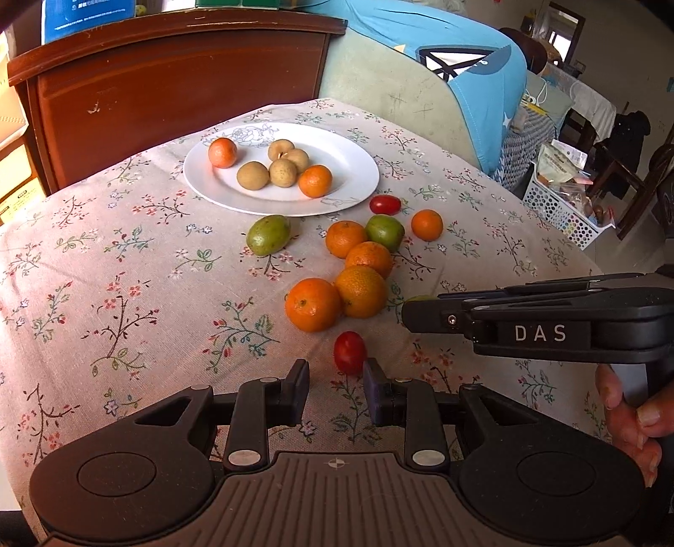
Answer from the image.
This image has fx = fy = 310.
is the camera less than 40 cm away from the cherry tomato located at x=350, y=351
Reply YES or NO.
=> YES
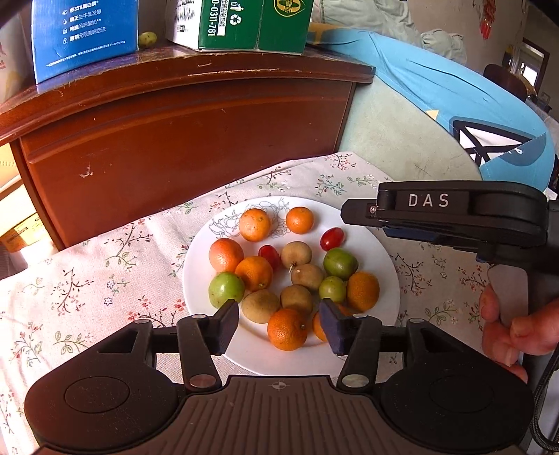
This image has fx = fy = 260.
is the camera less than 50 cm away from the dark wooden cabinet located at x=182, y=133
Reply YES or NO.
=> YES
